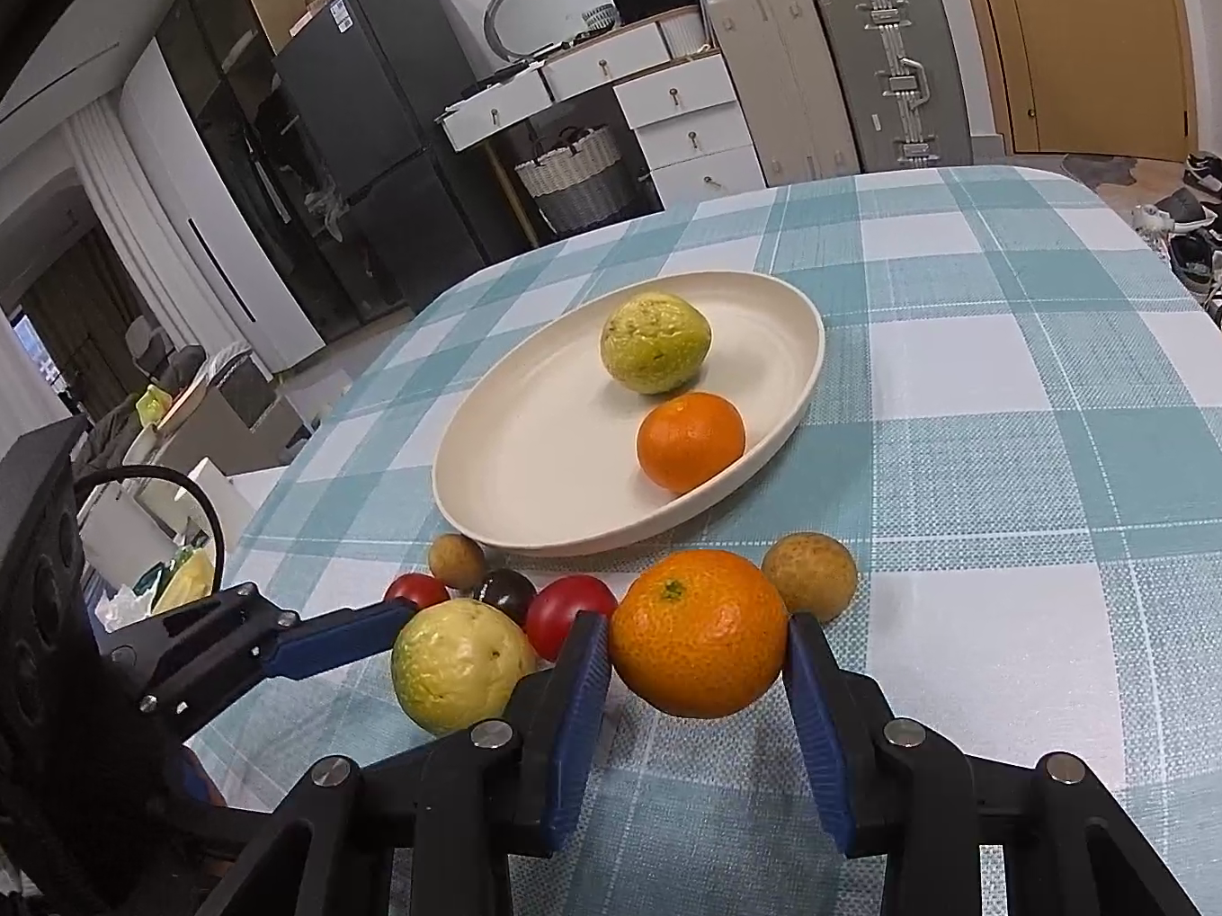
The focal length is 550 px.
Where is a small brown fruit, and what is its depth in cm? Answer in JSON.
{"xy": [811, 575], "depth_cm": 15.1}
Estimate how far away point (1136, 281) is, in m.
0.22
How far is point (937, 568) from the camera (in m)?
0.16
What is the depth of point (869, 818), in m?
0.06
